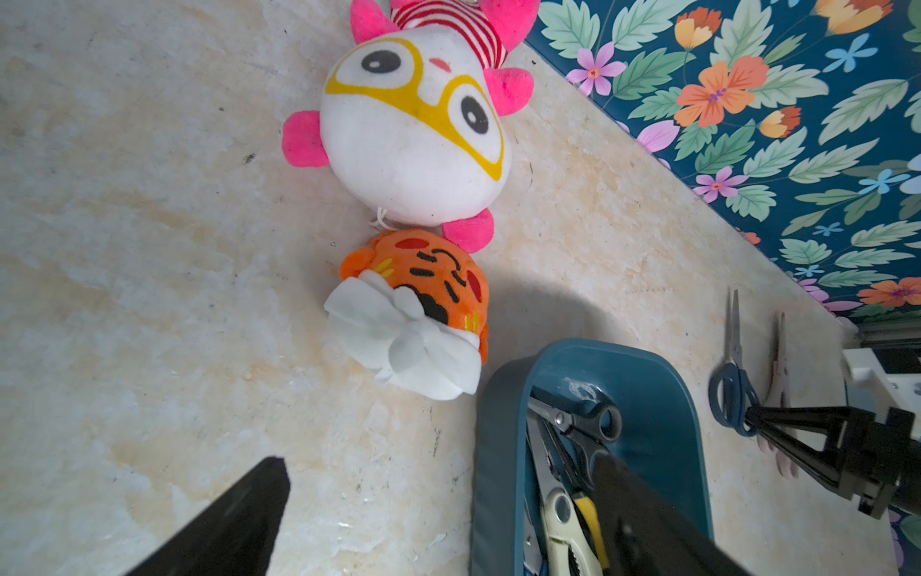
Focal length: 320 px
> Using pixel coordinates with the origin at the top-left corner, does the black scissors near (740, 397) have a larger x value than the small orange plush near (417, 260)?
yes
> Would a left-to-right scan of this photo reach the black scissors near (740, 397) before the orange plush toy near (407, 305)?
no
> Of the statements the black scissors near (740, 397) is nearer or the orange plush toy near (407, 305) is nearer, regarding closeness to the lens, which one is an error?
the black scissors is nearer
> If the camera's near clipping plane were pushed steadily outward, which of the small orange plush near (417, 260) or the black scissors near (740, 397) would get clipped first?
the small orange plush
